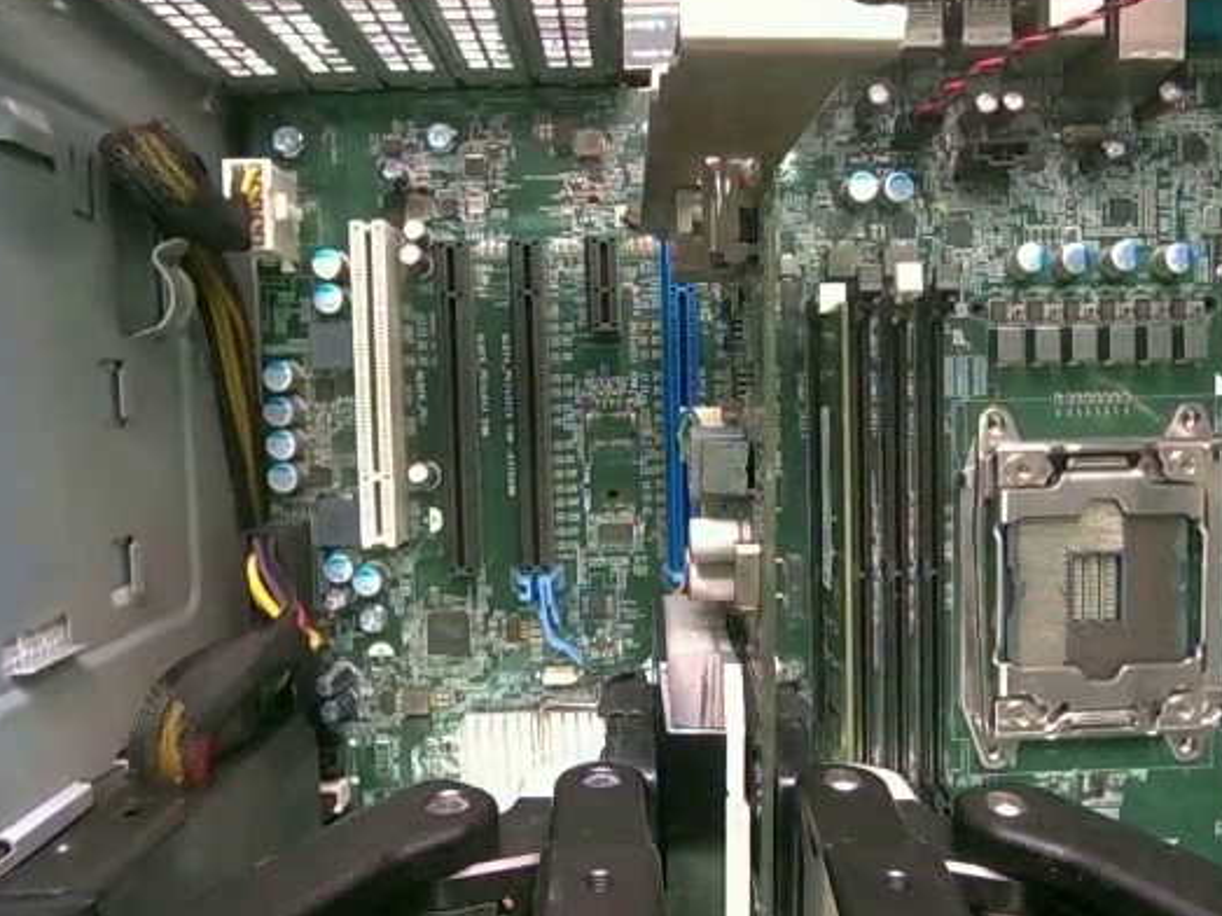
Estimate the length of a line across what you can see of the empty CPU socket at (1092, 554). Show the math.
True span ~ 8.3 cm
Edges: (1090, 443), (1096, 737)
Span in the image = sqrt((1096 - 1090)**2 + (737 - 443)**2) = 294 px
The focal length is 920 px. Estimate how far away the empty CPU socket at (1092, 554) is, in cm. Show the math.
Distance = focal length * true span / span in the image = 920 * 8.3 / 294 = 26.0 cm
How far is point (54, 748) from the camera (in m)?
0.170
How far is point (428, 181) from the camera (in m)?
0.251
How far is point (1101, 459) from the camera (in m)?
0.254
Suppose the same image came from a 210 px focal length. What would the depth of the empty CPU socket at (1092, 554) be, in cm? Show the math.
Distance = focal length * true span / span in the image = 210 * 8.3 / 294 = 5.9 cm
